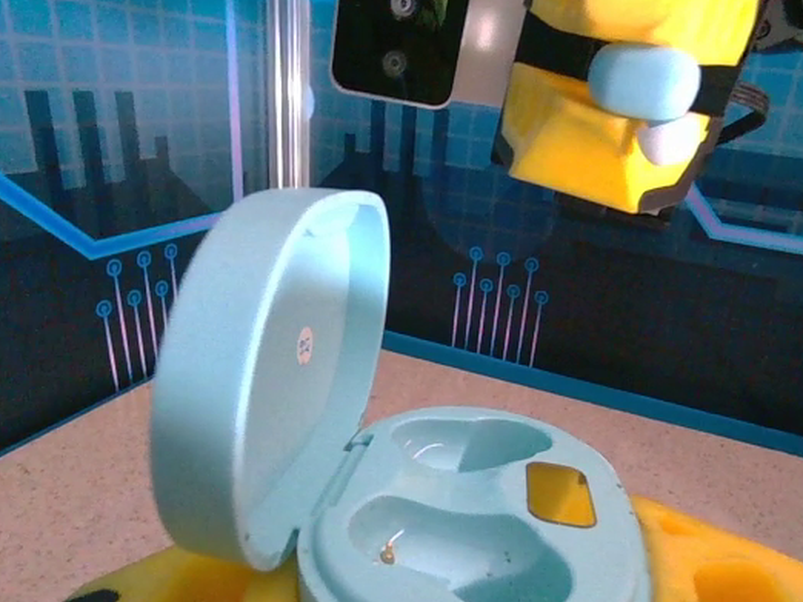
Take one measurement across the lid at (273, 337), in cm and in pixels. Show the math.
Physical span ≈ 3.7 cm
Edges: (215, 554), (313, 190)
Span in the image = √((313 − 215)² + (554 − 190)²) = 377 px
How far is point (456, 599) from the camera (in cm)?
5.5
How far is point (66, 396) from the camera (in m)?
0.588
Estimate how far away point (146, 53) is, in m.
0.588
